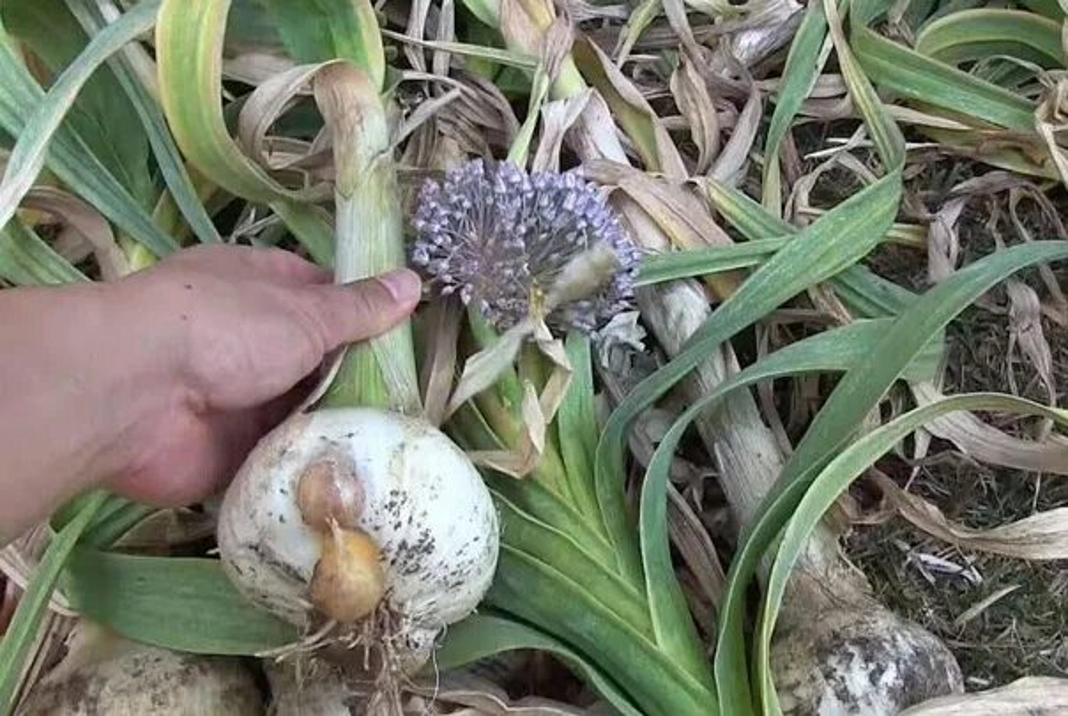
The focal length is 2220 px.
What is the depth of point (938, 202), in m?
1.001
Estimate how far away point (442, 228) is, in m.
0.876
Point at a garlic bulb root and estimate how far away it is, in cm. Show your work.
Position in the image: (363, 529)
Edges: (228, 490), (494, 571)
Apparent size = sqrt((494 - 228)**2 + (571 - 490)**2) = 278 px
True size ~ 10.0 cm
Depth = focal length * true size / apparent size = 2220 * 10.0 / 278 = 79.9 cm
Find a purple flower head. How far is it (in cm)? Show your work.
Position in the image: (520, 243)
Edges: (416, 213), (635, 274)
Apparent size = sqrt((635 - 416)**2 + (274 - 213)**2) = 227 px
True size ~ 9.0 cm
Depth = focal length * true size / apparent size = 2220 * 9.0 / 227 = 88.0 cm
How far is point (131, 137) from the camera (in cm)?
94.7
